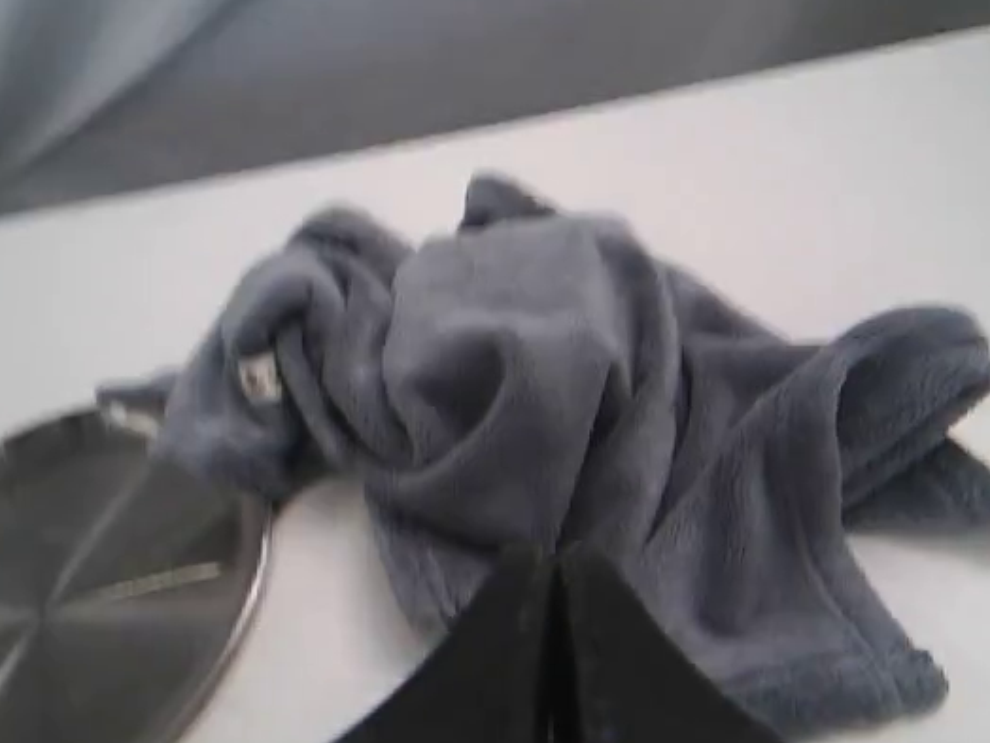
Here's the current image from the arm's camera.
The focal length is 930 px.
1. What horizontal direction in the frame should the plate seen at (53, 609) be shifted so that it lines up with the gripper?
right
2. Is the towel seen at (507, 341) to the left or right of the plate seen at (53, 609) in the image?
right
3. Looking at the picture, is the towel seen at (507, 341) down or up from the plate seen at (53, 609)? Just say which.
up
